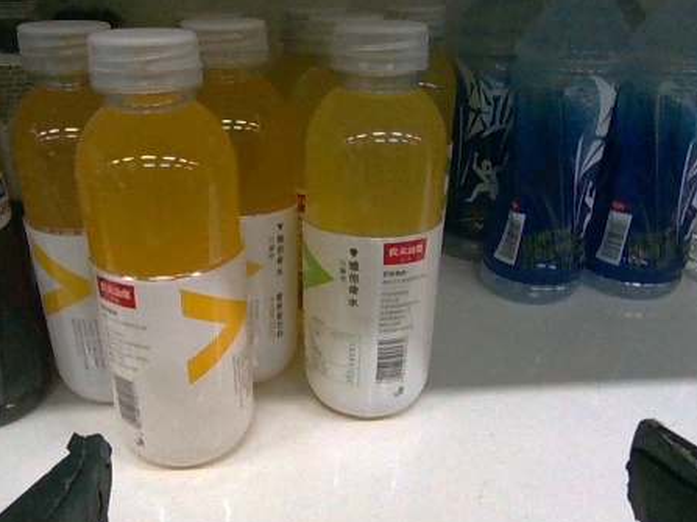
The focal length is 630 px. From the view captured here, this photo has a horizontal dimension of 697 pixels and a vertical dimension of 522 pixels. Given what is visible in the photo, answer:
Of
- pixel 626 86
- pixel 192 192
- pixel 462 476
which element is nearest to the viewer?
pixel 192 192

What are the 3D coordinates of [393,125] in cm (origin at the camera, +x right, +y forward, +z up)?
(1.8, 25.9, 5.5)

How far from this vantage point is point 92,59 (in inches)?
8.80

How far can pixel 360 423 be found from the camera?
0.313 metres

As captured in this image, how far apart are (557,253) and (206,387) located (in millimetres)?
270

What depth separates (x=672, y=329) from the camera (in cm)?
42.1

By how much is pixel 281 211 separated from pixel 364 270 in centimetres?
5.3

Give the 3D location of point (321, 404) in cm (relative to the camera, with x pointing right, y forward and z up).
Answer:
(-1.4, 32.4, -7.6)

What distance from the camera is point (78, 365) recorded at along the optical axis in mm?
298

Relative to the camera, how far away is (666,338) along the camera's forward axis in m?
0.411

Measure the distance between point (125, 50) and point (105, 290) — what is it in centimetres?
8.9

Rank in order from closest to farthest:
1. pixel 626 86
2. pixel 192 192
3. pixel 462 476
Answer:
pixel 192 192 → pixel 462 476 → pixel 626 86

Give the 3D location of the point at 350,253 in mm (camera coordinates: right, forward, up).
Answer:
(0, 270, 3)

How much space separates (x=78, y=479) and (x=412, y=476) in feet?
0.729

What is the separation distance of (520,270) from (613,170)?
0.296 feet

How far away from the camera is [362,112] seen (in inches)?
10.04

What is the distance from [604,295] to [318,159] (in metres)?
0.280

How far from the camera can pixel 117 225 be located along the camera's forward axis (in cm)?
22.2

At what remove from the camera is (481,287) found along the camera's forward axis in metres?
0.459

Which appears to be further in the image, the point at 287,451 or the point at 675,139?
the point at 675,139

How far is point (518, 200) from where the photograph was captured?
1.408 feet

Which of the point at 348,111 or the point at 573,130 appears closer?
the point at 348,111

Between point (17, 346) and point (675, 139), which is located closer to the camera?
point (17, 346)
